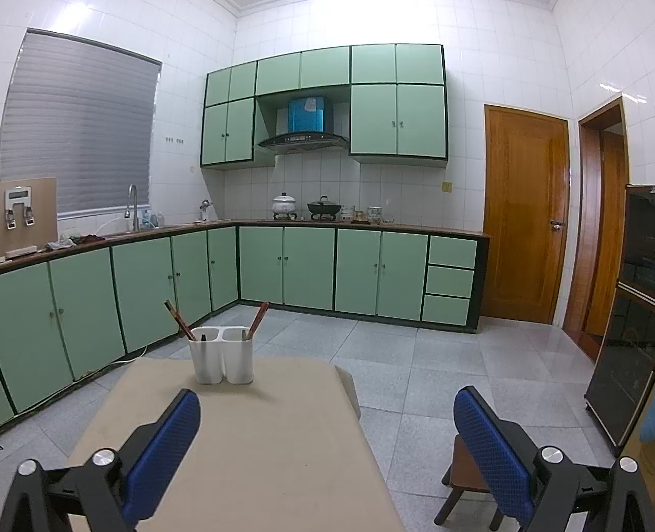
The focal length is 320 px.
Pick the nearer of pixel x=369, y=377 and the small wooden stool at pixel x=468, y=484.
The small wooden stool at pixel x=468, y=484.
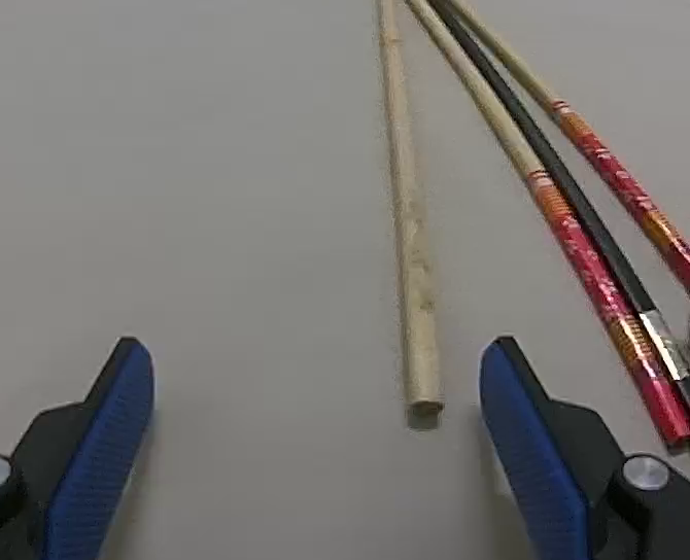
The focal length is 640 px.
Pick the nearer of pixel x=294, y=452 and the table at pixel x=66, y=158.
Pixel x=294, y=452.
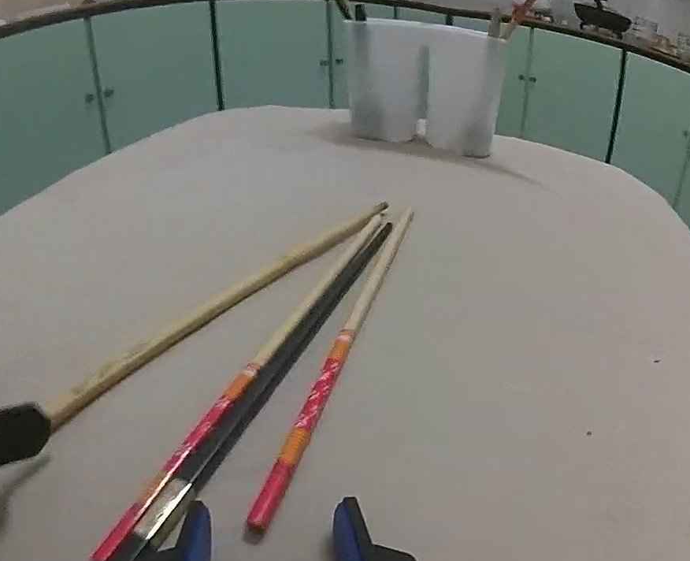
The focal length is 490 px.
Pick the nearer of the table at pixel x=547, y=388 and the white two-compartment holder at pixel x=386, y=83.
The table.
